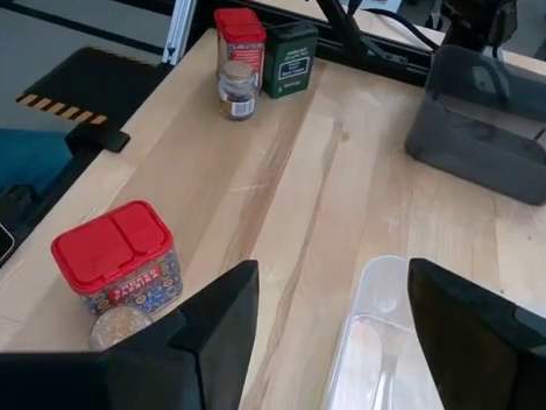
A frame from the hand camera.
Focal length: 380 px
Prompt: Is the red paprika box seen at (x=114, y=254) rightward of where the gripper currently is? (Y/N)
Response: N

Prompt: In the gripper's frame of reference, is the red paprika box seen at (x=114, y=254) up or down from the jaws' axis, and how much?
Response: down 2.1 inches

